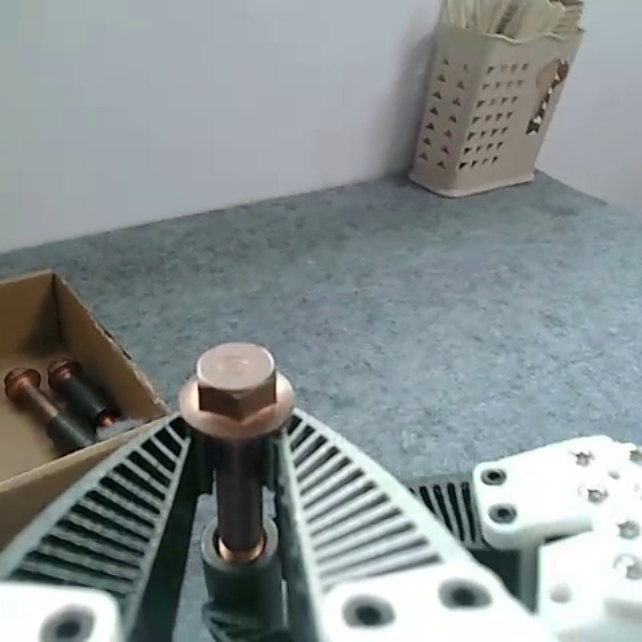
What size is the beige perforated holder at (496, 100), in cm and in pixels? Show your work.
Actual size ≈ 14.8 cm
Opposite edges: (482, 190), (508, 40)
Size in pixels = √((508 - 482)² + (190 - 40)²) = 152 px
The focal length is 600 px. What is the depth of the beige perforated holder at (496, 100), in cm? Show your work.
Distance = focal length · actual size / size in pixels = 600 · 14.8 / 152 = 58.4 cm
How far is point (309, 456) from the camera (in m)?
0.107
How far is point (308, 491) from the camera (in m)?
0.098
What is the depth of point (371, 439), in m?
0.337
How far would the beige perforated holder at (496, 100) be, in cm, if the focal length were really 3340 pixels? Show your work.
Distance = focal length · actual size / size in pixels = 3340 · 14.8 / 152 = 325.2 cm
